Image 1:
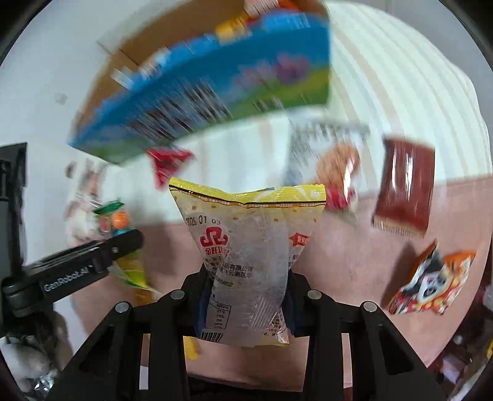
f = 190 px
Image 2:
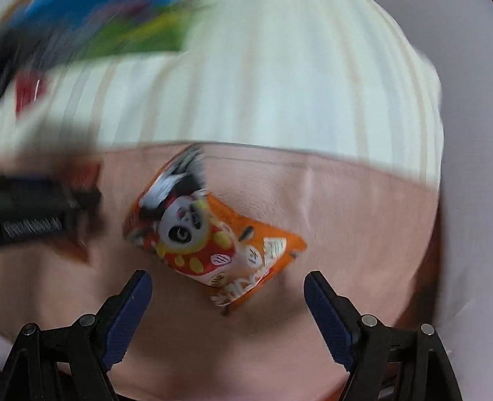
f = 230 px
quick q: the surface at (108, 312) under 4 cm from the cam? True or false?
false

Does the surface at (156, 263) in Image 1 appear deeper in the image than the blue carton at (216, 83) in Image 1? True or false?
true

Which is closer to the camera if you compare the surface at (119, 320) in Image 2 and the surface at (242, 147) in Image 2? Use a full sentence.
Comparing the surface at (119, 320) in Image 2 with the surface at (242, 147) in Image 2, the nearer to the camera is the surface at (119, 320) in Image 2.

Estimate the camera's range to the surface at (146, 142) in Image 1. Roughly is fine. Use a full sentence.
From where the picture was taken, the surface at (146, 142) in Image 1 is about 19 cm away.

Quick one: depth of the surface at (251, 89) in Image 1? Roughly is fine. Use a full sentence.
Relative to the camera, the surface at (251, 89) in Image 1 sits at a depth of 13 cm.

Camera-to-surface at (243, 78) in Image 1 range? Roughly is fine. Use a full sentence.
The distance between the camera and the surface at (243, 78) in Image 1 comes out to 12 cm.

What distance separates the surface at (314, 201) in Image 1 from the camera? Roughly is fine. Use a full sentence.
In camera coordinates, the surface at (314, 201) in Image 1 has a depth of 8 cm.

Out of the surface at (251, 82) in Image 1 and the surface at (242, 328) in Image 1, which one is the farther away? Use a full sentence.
Of the two, the surface at (251, 82) in Image 1 and the surface at (242, 328) in Image 1, the farther is the surface at (251, 82) in Image 1.

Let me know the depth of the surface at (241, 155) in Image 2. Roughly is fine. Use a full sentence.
In camera coordinates, the surface at (241, 155) in Image 2 has a depth of 15 cm.

